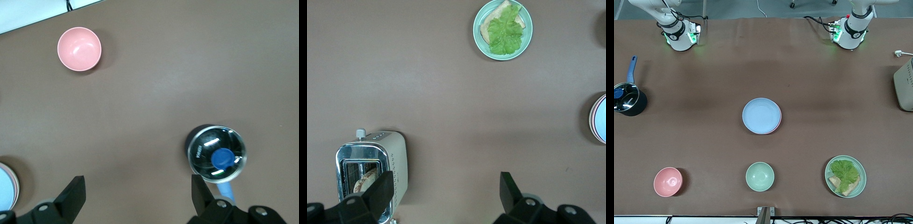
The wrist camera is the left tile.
- Euclidean distance to the saucepan seen at column 217, row 153 from fingertips: 40.6 cm
